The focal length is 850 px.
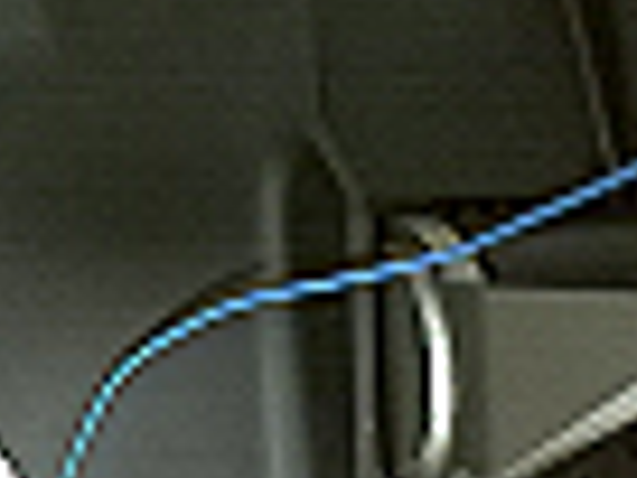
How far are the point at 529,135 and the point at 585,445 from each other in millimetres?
258

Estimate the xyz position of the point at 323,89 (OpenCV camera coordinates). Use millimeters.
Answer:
(2, -85, 478)

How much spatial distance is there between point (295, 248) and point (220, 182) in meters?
0.05

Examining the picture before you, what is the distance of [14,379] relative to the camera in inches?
14.61

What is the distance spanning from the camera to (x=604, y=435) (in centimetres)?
29.3

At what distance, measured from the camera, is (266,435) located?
0.38m

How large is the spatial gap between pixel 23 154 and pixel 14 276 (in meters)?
0.06

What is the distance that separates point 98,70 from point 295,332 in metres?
0.16

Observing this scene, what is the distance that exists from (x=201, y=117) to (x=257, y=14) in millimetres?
61

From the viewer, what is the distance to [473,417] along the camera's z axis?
0.34 meters

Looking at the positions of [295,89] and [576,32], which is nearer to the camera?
[295,89]

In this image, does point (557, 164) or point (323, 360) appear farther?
point (557, 164)

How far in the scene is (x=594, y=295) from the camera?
11.46 inches

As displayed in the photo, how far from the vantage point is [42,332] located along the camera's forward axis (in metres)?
0.38

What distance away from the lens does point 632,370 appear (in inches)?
10.87

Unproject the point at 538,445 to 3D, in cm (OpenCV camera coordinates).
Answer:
(7.6, 7.1, 31.2)

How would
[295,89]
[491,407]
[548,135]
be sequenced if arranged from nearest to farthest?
[491,407] → [295,89] → [548,135]

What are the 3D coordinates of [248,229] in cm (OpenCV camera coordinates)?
(-3.3, -0.5, 39.8)

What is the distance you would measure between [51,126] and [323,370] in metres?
0.17

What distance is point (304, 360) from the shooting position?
0.38 metres

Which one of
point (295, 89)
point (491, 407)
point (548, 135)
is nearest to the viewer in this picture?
point (491, 407)

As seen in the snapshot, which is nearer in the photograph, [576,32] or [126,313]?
[126,313]

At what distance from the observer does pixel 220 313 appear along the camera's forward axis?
375mm
